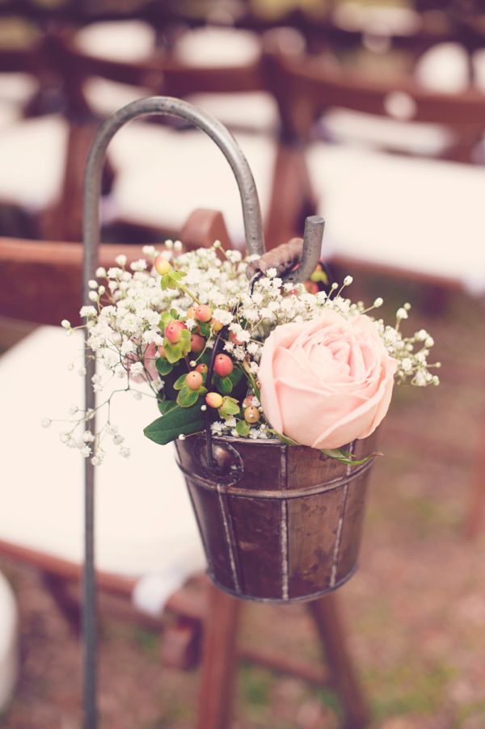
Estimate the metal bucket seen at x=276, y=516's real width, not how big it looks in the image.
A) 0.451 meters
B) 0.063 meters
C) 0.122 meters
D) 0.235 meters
C) 0.122 meters
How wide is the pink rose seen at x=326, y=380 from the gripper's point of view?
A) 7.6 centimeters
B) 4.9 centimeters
A) 7.6 centimeters
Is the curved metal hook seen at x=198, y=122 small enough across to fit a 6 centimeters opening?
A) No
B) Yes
A) No
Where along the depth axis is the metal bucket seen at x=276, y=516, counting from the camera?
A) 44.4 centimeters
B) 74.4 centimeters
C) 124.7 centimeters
B) 74.4 centimeters
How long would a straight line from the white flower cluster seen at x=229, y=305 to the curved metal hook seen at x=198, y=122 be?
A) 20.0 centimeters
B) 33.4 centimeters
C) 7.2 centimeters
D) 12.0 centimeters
D) 12.0 centimeters
